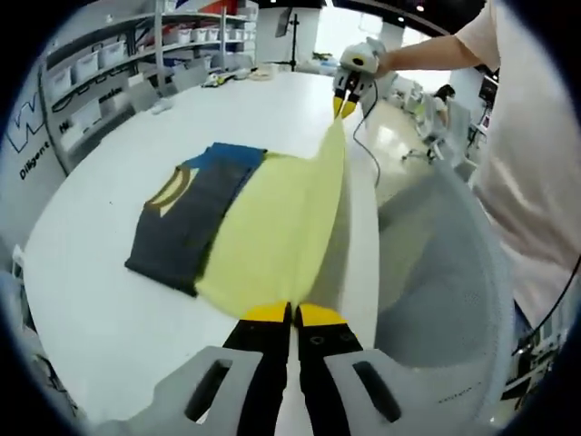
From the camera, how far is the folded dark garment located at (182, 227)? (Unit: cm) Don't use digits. twenty-nine centimetres
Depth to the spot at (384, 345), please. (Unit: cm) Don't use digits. twenty centimetres
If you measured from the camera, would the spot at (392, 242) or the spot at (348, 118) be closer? the spot at (392, 242)
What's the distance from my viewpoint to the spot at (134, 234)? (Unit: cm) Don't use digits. twenty-seven centimetres
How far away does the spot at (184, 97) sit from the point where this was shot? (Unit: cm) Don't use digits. eighty-five centimetres
